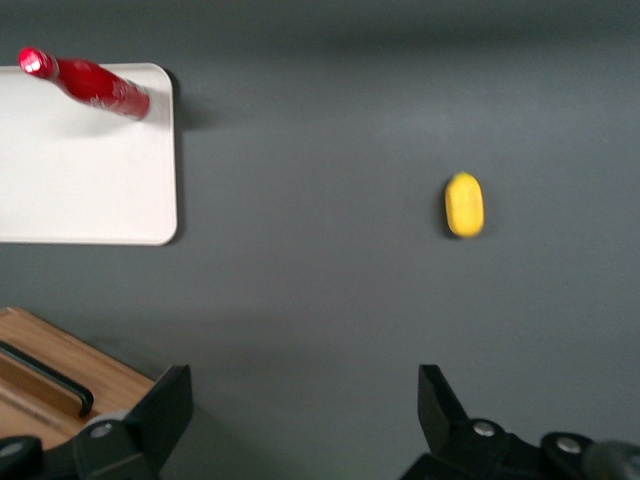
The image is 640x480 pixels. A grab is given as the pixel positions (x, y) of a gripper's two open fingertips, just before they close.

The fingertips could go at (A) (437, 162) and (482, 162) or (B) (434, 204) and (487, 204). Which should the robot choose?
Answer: B

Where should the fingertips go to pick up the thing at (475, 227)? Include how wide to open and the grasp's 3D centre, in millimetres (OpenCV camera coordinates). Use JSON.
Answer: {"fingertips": [[436, 206], [485, 203]], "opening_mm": 68, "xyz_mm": [193, -51, 545]}

